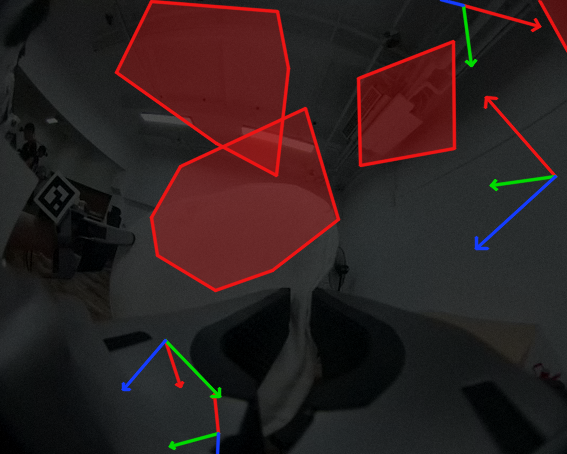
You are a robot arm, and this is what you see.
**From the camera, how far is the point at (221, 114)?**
roughly 8.1 feet

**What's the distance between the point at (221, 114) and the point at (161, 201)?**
roughly 8.0 feet

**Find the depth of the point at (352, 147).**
roughly 7.9 feet

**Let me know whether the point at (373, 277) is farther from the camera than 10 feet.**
no

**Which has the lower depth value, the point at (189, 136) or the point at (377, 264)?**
the point at (377, 264)

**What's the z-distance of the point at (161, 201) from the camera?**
roughly 10.9 feet

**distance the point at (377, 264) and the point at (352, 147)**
roughly 6.5 feet

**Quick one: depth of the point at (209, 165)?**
roughly 11.8 feet

